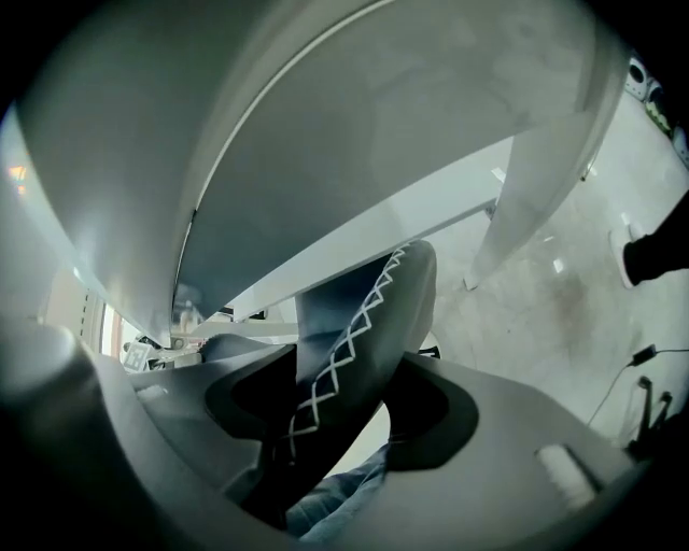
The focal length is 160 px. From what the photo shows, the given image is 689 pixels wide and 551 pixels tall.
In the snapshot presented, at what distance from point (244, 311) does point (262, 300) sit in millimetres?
107

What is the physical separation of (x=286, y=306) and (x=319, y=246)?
1.083m

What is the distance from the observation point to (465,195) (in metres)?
0.151

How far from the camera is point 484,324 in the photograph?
1.659ft

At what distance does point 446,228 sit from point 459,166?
0.604m

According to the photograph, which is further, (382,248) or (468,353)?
(468,353)

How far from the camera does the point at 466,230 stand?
605 mm

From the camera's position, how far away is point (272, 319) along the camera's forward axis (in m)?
1.317

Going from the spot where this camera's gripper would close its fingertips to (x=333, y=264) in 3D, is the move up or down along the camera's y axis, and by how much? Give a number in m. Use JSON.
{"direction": "up", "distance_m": 0.066}

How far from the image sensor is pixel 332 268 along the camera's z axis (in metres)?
0.248

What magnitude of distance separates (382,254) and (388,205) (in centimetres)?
7.0

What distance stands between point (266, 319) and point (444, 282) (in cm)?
140.7

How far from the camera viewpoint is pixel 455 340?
0.559m

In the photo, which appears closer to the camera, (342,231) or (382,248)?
(382,248)

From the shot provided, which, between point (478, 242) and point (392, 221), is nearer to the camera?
point (392, 221)

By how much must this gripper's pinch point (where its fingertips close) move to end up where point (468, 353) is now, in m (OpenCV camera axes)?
(0.511, 0.271, 0.410)

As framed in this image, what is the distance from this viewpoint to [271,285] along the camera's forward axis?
34.4 cm

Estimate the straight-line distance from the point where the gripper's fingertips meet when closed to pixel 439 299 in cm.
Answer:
67.5

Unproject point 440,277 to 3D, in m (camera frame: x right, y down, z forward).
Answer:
(0.425, 0.019, 0.645)

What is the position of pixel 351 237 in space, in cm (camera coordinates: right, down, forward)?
(1.3, -5.2, 23.7)

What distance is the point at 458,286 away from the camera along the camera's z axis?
0.596 meters

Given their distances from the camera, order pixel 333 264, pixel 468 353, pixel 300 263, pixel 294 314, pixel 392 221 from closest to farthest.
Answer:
pixel 392 221
pixel 333 264
pixel 300 263
pixel 468 353
pixel 294 314

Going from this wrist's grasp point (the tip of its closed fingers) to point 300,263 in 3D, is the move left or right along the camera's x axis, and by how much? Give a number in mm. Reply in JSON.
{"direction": "left", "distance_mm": 70}

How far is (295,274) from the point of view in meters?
0.299

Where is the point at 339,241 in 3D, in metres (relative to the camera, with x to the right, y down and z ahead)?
(-0.005, -0.048, 0.249)

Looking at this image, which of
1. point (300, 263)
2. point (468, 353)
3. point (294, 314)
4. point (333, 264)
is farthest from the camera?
point (294, 314)

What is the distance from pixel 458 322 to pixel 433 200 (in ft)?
1.998
